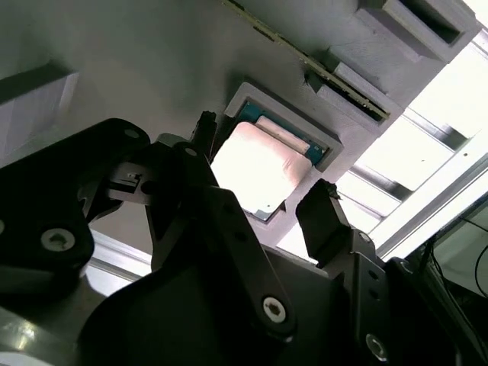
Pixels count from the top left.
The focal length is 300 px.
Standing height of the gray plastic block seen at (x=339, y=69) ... 1.2 inches
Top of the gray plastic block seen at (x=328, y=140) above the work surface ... 0.6 inches
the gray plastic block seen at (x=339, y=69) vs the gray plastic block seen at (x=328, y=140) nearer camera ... the gray plastic block seen at (x=339, y=69)
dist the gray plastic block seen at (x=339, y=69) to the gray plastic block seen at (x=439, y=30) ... 1.5 inches
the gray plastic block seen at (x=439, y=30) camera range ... 4.3 inches
